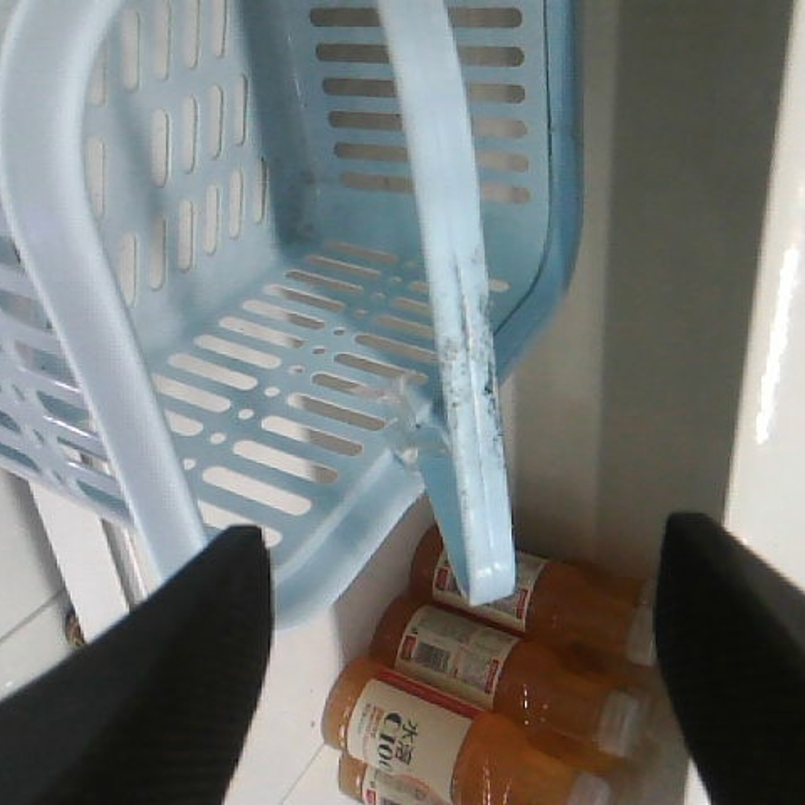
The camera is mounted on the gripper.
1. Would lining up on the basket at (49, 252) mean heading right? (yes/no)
No.
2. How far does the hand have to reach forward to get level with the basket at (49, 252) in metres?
Around 0.070 m.
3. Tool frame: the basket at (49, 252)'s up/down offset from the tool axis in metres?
0.031 m up.
